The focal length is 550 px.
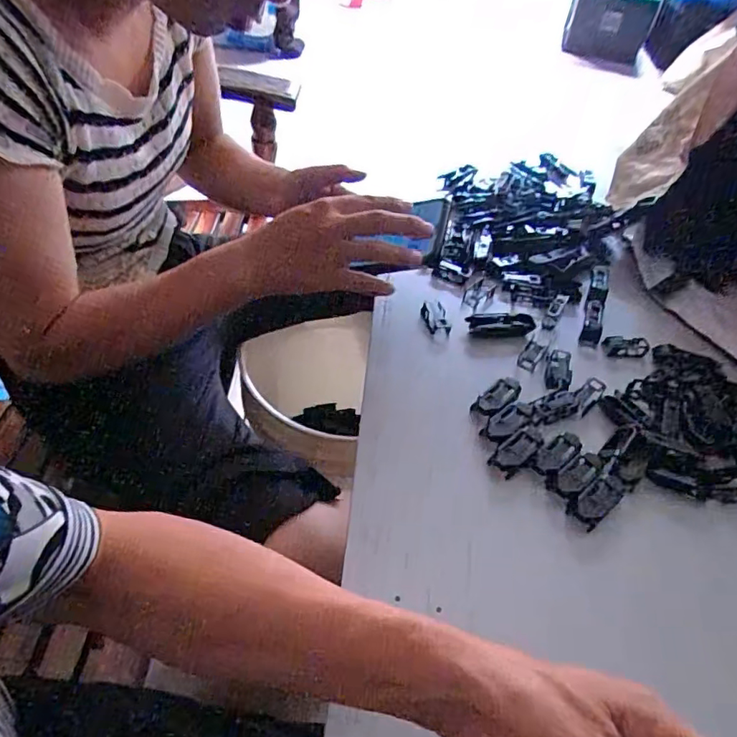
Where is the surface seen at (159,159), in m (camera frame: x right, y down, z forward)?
(-0.203, -0.203, 0.534)

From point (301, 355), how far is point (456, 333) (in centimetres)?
48.5

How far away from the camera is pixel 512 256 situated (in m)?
0.616

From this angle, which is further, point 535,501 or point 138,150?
point 138,150

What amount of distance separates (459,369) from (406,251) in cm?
11.8

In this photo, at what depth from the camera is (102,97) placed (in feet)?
1.451

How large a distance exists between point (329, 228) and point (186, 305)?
0.480ft

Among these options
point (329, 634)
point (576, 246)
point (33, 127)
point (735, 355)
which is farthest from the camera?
point (576, 246)

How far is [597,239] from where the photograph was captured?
64.7 cm

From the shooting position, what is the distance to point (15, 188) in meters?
0.366

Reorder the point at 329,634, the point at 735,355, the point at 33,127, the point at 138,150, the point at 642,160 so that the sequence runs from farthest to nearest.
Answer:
the point at 642,160, the point at 735,355, the point at 138,150, the point at 33,127, the point at 329,634

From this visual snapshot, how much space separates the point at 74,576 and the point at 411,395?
283mm

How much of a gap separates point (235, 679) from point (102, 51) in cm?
46.6

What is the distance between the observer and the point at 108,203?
0.481 metres

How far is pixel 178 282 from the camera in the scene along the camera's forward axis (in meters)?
0.474

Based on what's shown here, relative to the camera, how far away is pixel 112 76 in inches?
17.80

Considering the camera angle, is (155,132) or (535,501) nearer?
(535,501)

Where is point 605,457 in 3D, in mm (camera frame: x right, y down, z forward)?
(188, 70, 435)

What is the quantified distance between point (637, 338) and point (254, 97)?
2.689 feet

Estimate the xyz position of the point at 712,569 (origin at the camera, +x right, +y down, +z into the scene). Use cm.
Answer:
(25.0, 14.6, 39.9)

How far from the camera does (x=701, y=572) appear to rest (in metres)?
0.398

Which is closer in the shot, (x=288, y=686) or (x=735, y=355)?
(x=288, y=686)

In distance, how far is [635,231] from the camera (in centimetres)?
65.3
